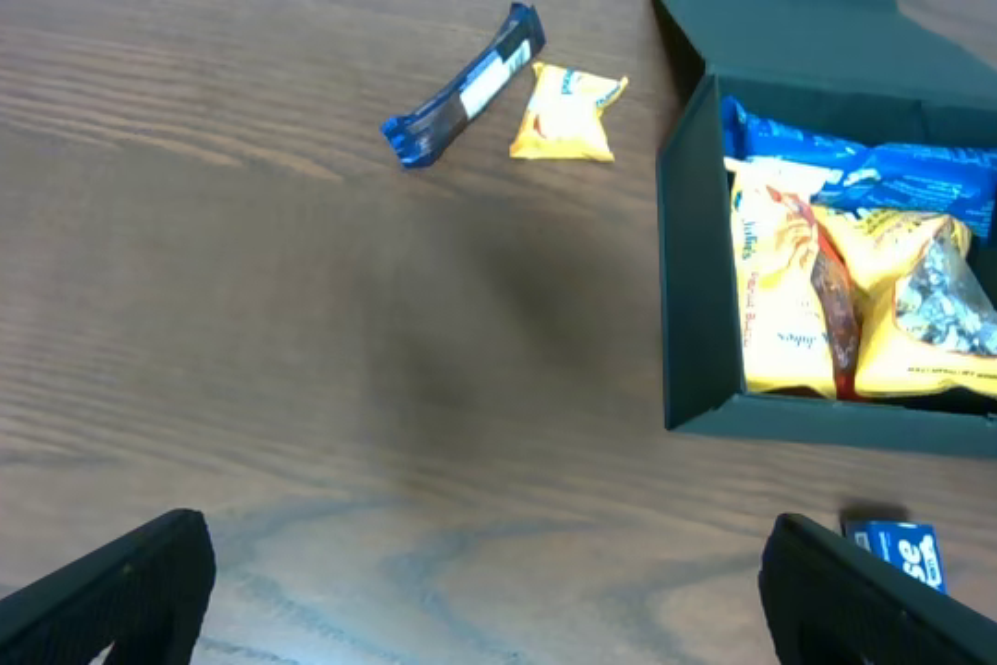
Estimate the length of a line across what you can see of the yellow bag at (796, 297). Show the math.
Actual size ≈ 9.4 cm
Opposite edges: (787, 194), (804, 386)
Size in pixels = sqrt((804 - 787)^2 + (386 - 194)^2) = 193 px
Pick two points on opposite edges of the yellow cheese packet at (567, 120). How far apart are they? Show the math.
Actual size ≈ 5.6 cm
Opposite edges: (561, 158), (576, 71)
Size in pixels = sqrt((576 - 561)^2 + (158 - 71)^2) = 88 px
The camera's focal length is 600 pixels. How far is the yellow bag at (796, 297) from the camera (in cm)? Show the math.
Depth = focal length * actual size / size in pixels = 600 * 9.4 / 193 = 29.2 cm
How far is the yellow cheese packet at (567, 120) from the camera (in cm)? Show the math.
Depth = focal length * actual size / size in pixels = 600 * 5.6 / 88 = 38.2 cm
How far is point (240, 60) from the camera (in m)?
0.392
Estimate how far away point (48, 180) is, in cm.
35.1
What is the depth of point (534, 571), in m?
0.300
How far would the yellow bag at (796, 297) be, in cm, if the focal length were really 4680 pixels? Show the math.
Depth = focal length * actual size / size in pixels = 4680 * 9.4 / 193 = 227.9 cm
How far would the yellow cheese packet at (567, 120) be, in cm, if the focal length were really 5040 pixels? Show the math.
Depth = focal length * actual size / size in pixels = 5040 * 5.6 / 88 = 320.7 cm
